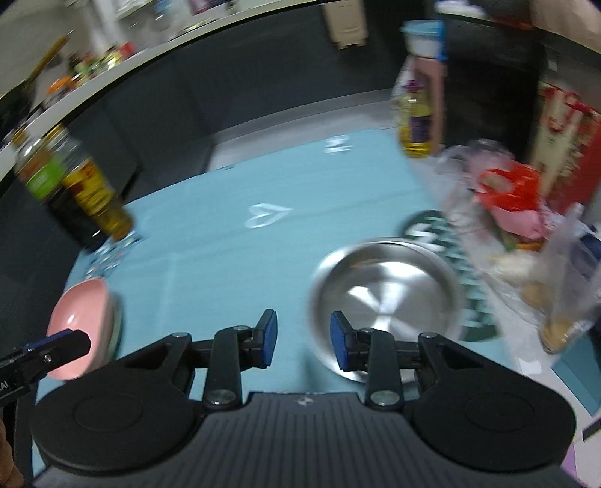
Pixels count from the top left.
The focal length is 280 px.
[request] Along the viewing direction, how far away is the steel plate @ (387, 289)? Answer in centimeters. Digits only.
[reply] 24.3
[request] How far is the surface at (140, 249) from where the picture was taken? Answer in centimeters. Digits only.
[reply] 37.6
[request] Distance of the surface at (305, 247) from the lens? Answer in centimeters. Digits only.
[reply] 30.0
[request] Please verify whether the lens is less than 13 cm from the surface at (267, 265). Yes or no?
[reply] no
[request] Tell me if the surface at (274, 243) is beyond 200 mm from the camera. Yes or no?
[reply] yes
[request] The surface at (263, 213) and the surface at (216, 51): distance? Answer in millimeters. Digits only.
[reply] 1486
